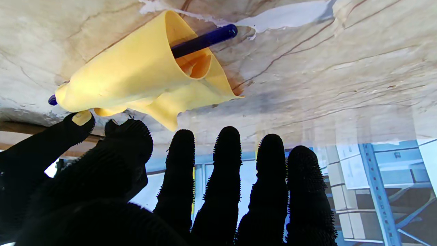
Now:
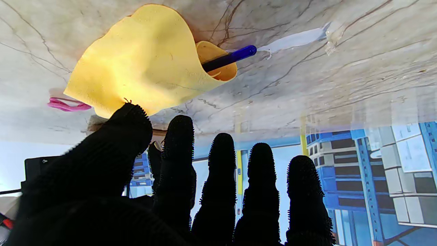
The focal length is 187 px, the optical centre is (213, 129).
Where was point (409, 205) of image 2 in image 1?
[352, 221]
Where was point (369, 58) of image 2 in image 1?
[355, 62]
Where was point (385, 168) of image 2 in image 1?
[331, 185]
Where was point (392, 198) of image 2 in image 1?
[338, 214]
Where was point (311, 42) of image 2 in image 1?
[308, 23]
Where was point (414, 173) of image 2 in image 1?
[356, 190]
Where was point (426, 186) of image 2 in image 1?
[365, 202]
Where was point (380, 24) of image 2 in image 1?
[387, 11]
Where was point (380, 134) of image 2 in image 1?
[327, 153]
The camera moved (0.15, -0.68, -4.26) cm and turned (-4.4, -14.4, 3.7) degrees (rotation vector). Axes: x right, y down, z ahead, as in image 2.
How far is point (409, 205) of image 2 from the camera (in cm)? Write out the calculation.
Same point in image 1: (352, 221)
Lens distortion: too large to triangulate
Estimated depth: about 31.1 cm
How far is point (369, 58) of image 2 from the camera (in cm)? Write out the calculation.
Same point in image 1: (355, 62)
Lens distortion: small
With the camera's turn undone = (355, 62) rotated by (4.4, 14.4, -3.7) degrees = (450, 9)
Disparity in x = 450 - 369 = 81 px
Pixels from centre = 450 - 213 = 237 px
Depth = (focal length * move right - pixels from centre * move ahead) / disparity = (187 * 0.15 - 237 * (-4.26)) / 81 = (28.05 - (-1009.62)) / 81 = 1037.67 / 81 = 12.8 cm
